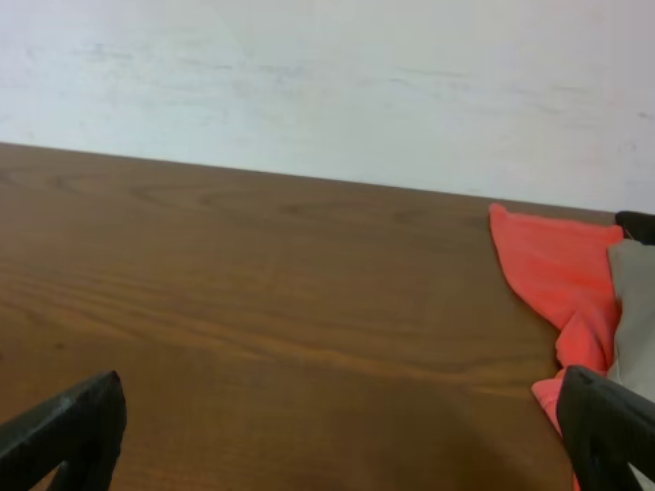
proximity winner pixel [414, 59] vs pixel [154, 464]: pixel [154, 464]
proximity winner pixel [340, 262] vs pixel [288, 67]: pixel [340, 262]
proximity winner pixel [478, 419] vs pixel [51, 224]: pixel [478, 419]
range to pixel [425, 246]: 477 millimetres
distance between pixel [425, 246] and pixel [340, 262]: 100 millimetres
